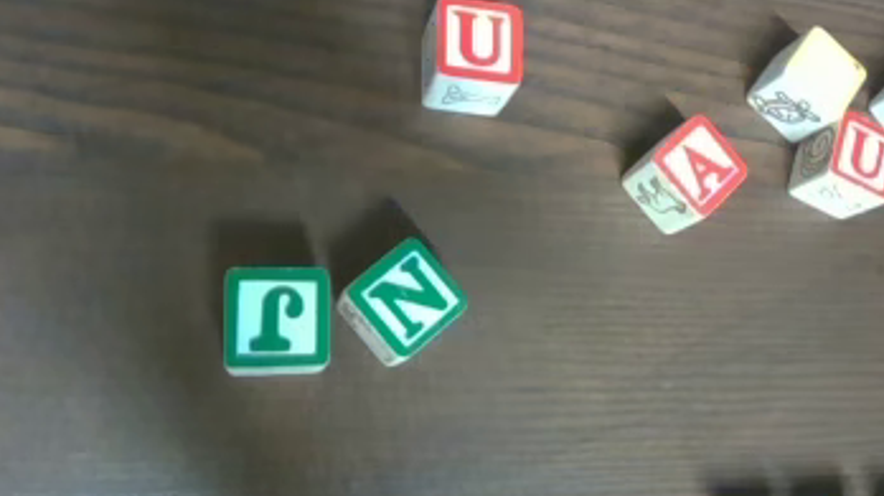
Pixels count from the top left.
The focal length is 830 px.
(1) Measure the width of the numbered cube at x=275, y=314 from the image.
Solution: 30 mm
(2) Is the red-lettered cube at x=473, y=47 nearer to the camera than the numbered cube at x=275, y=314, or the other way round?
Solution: The numbered cube
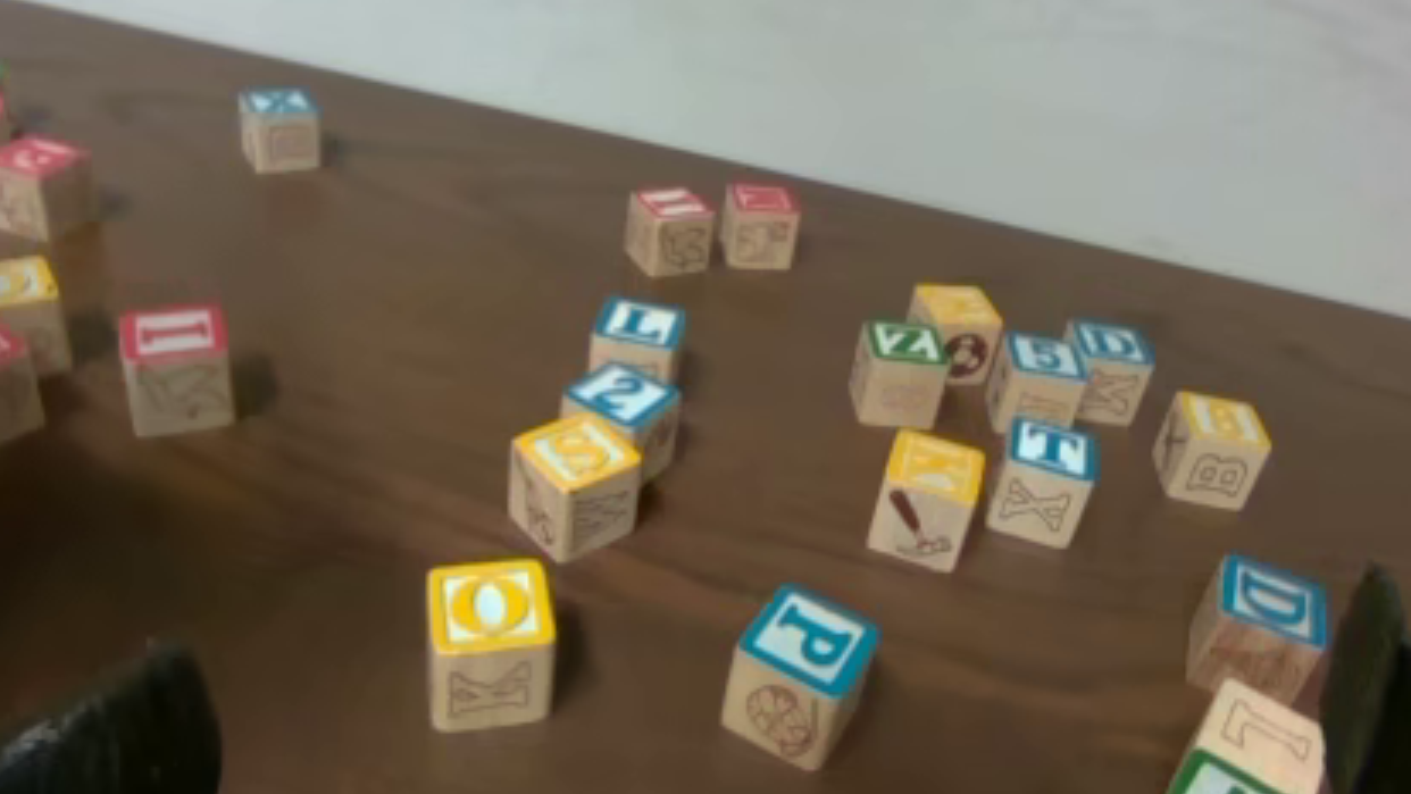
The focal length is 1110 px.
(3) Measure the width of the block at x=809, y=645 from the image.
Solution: 33 mm
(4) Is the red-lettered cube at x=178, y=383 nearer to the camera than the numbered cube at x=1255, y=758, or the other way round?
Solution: The numbered cube
